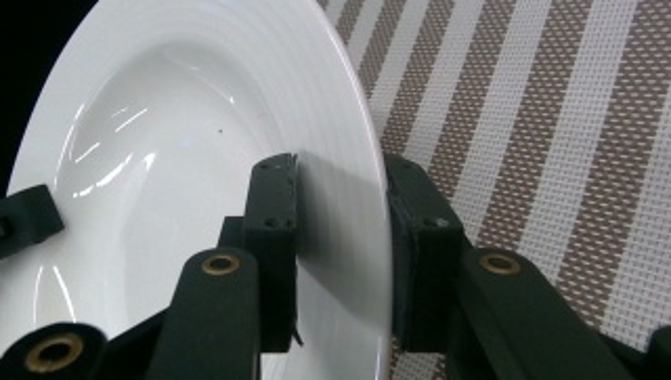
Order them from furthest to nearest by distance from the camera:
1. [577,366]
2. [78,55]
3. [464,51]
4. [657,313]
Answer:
1. [78,55]
2. [464,51]
3. [657,313]
4. [577,366]

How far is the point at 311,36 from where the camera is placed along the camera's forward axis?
0.09 metres

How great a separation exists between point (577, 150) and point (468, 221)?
0.114ft

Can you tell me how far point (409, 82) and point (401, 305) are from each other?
0.11 meters

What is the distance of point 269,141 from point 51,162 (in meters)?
0.13

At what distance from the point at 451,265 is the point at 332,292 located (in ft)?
0.08

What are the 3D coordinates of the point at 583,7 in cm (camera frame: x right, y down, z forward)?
(7.3, -5.4, 13.8)

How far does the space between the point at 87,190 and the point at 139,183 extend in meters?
0.03

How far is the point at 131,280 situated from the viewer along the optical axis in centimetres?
19.0

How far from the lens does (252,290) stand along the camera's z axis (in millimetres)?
63

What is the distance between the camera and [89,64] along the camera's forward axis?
0.610 ft

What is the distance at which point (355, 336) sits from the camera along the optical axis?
0.264 ft

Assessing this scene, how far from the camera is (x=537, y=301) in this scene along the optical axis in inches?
2.55

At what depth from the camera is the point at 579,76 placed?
133mm

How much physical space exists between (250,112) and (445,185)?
0.214 ft

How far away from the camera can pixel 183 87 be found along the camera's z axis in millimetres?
171

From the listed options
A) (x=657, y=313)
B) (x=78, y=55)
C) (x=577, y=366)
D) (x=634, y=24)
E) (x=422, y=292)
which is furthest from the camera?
(x=78, y=55)

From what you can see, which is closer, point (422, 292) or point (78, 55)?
point (422, 292)

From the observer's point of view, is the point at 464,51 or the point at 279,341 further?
the point at 464,51

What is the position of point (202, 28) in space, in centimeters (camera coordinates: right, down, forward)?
(-4.2, -5.1, 13.9)

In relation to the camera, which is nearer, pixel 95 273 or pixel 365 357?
pixel 365 357

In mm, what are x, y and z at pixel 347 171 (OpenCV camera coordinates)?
(2, -4, 85)

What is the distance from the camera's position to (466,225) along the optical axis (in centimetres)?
13.9
